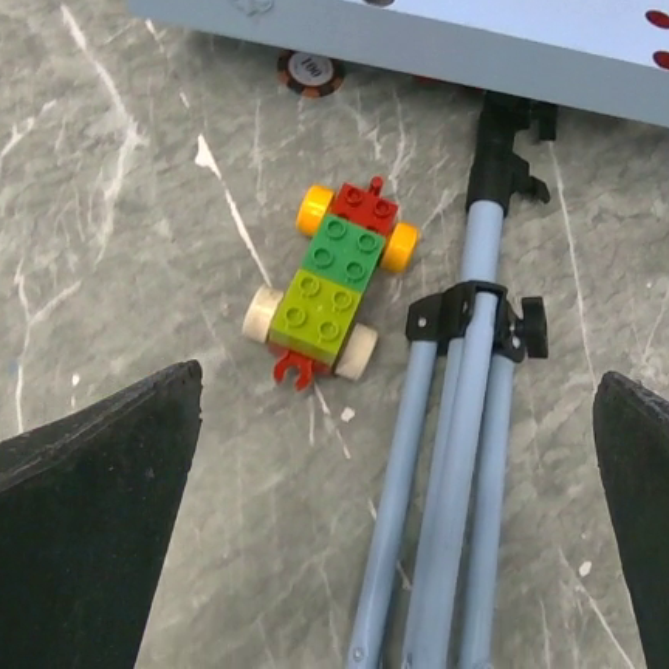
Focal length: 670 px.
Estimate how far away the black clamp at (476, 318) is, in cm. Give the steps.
Physical size ≈ 7.2 cm
Endpoints: (407, 311), (547, 326)
Size in pixels = √((547 − 407)² + (326 − 311)²) = 141 px
Depth = focal length × physical size ÷ size in pixels = 670 × 7.2 ÷ 141 = 34.2 cm
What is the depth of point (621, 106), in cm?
34.4
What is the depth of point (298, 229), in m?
0.352
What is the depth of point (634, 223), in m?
0.424
